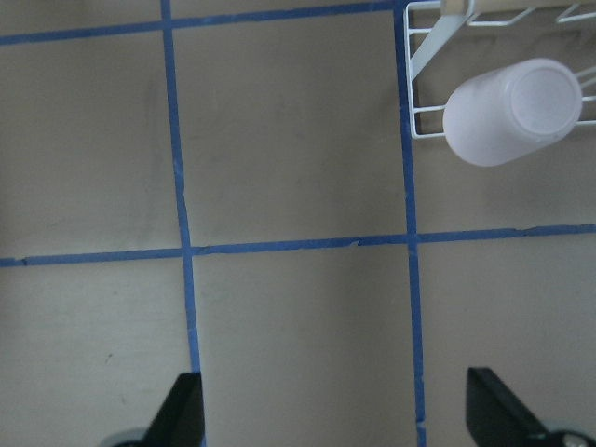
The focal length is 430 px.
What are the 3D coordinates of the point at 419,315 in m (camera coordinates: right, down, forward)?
(0.125, 0.096, 0.454)

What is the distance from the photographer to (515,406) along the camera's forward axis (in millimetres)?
117

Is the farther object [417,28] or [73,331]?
[73,331]

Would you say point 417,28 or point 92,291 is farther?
point 92,291

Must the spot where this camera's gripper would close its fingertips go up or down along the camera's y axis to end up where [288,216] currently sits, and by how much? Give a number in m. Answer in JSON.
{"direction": "up", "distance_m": 0.065}

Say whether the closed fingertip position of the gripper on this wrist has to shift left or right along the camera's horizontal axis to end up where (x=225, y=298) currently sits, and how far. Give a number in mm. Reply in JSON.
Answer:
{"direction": "left", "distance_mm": 91}

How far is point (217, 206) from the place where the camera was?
456mm

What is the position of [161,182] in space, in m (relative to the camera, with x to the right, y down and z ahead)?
(-0.146, -0.043, 0.457)

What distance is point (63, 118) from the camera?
1.501 feet

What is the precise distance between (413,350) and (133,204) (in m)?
0.334

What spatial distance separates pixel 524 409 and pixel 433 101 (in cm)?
37.4

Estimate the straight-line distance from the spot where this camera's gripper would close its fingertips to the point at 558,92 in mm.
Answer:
245

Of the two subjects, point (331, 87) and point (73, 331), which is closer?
point (331, 87)

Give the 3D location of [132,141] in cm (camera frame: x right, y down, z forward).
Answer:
(-17.6, -8.7, 45.6)

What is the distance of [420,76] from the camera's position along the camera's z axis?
1.438 feet

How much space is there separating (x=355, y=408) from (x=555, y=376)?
212 mm

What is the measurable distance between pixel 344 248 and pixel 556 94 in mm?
237

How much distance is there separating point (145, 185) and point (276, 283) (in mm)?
172

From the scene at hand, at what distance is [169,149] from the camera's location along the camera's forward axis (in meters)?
0.455

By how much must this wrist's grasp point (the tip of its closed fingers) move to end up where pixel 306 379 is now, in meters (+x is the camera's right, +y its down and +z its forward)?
(-0.004, 0.109, 0.304)

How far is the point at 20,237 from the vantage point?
46.7 cm

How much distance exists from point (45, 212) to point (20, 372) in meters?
0.180

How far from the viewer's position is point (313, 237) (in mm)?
454

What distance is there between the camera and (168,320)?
46.6cm

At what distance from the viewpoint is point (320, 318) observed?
0.459 meters
